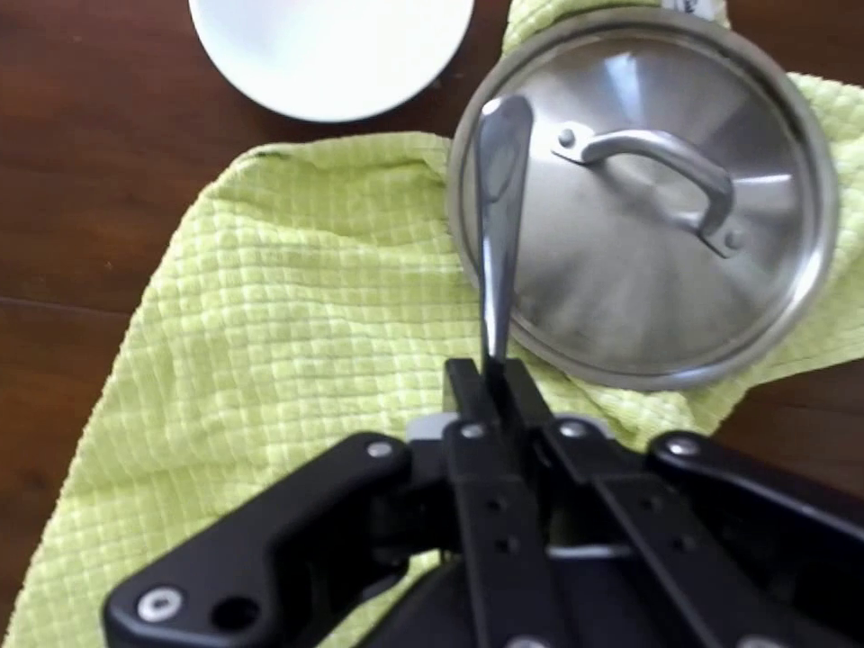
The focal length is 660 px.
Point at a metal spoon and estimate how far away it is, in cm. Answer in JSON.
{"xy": [500, 198], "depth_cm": 15.7}
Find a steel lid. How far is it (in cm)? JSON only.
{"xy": [642, 198], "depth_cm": 32.6}
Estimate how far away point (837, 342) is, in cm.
33.8
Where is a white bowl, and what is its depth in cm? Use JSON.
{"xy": [331, 54], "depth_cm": 33.6}
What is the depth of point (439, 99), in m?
0.348
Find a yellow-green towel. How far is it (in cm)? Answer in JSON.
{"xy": [291, 316], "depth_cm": 31.1}
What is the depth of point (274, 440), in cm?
30.0
